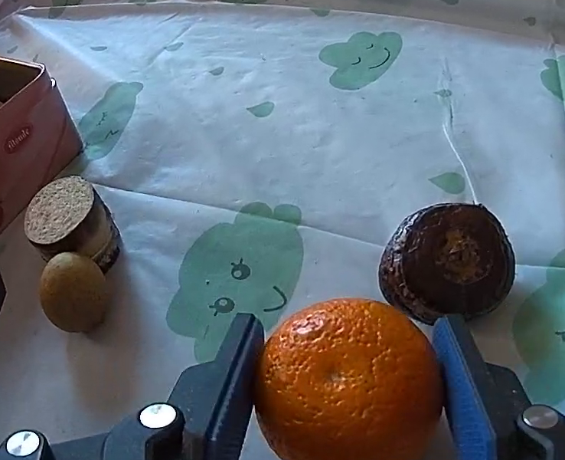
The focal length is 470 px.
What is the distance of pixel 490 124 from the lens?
0.195 metres

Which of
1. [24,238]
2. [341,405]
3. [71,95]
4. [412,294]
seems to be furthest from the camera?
[71,95]

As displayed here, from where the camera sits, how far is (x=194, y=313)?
0.514 ft

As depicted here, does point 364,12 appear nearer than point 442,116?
No

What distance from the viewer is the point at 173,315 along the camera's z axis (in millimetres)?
157

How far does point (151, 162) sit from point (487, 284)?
0.154 meters

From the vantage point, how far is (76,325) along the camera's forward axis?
148mm

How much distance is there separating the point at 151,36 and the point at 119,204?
0.550 feet

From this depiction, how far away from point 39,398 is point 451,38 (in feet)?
0.911

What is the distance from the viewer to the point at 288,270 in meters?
0.162

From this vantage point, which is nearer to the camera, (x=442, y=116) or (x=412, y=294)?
(x=412, y=294)

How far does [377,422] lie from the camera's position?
0.090m

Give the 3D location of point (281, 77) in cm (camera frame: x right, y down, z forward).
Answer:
(-0.2, -8.1, 24.3)

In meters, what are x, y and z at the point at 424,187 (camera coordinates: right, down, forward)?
(0.055, -0.016, 0.176)

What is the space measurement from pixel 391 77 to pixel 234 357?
0.182m

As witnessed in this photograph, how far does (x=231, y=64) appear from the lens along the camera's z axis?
259 millimetres

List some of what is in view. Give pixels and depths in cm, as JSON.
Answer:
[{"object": "cork-lidded jar", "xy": [72, 225], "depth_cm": 15.5}, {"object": "green fruit", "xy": [76, 291], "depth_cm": 14.6}, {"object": "tablecloth", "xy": [493, 75], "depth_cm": 22.1}, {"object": "dark fruit", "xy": [447, 263], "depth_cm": 13.0}]

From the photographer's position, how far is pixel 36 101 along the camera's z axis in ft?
0.646
